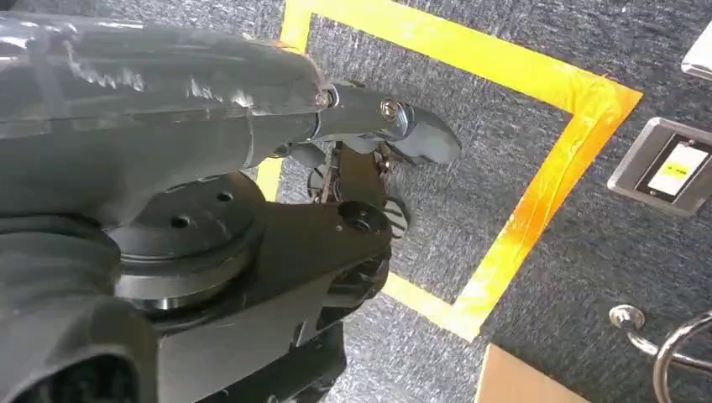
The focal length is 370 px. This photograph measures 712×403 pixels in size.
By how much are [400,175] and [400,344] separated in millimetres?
375

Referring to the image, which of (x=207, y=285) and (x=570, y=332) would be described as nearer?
(x=207, y=285)

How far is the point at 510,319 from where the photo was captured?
0.647 metres

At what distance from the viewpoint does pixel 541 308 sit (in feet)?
2.020

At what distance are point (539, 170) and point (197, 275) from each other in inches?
20.42

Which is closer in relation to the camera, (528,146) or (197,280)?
(197,280)

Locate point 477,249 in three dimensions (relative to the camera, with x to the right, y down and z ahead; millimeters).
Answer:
(213, 81, 632)

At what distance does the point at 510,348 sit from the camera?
26.26 inches

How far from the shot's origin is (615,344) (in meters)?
0.581

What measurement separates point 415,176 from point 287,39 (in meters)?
0.336

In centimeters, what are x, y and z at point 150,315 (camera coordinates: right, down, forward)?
(-10.1, 5.5, 17.9)

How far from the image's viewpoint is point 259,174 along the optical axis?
799 millimetres

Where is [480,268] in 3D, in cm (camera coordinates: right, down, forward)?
(22.2, 11.4, 64.0)

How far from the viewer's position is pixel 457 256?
0.654 m

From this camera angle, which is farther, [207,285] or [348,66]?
[348,66]

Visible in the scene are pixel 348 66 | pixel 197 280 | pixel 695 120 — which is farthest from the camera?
pixel 348 66

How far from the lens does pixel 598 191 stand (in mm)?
521

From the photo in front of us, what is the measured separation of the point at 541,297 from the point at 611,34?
0.403 metres

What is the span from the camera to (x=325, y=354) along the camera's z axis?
0.381 m

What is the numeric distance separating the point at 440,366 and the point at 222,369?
0.628m

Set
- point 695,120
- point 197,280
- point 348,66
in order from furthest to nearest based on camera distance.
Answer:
point 348,66
point 695,120
point 197,280

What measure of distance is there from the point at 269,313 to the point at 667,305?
0.601 m

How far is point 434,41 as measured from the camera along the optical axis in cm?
54.8
